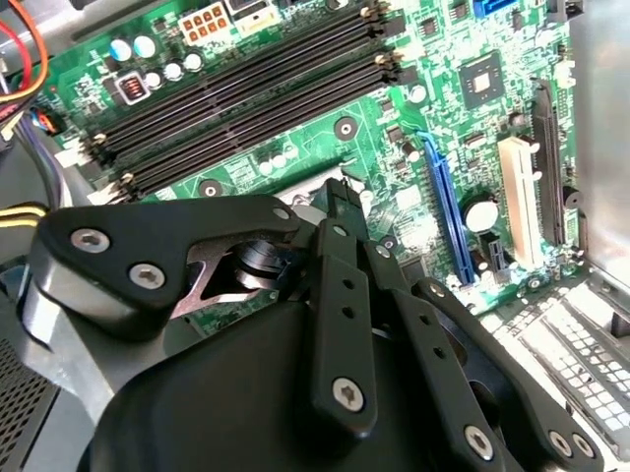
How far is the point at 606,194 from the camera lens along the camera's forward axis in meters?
0.236

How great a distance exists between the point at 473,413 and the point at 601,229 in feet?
0.776

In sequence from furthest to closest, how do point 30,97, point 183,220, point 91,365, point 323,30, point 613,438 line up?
point 613,438 > point 323,30 > point 30,97 > point 183,220 > point 91,365

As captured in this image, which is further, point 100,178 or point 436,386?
point 100,178

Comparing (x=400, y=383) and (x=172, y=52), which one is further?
(x=172, y=52)

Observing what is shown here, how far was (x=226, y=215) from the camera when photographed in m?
0.101

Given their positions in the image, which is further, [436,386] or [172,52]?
[172,52]

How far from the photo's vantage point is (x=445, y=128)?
201 mm

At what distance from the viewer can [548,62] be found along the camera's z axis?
19.2 centimetres

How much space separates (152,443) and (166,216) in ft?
0.167

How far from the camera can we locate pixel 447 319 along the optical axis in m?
0.112

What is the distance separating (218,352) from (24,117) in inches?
6.13

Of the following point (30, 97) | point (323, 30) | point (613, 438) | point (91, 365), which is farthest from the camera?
point (613, 438)

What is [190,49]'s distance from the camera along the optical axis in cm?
16.4

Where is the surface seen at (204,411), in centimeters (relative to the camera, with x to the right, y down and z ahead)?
(-1.6, 2.7, 5.8)

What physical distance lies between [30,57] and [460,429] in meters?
0.192

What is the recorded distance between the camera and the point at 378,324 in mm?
103

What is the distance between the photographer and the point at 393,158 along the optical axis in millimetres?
205

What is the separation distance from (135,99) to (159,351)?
0.423 feet

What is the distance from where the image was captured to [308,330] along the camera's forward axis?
7.9 centimetres

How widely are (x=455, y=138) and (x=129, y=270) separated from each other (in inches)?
7.12

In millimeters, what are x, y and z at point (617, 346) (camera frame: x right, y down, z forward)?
(175, 65, 222)

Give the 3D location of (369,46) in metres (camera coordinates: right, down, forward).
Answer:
(0.025, -0.085, 0.176)
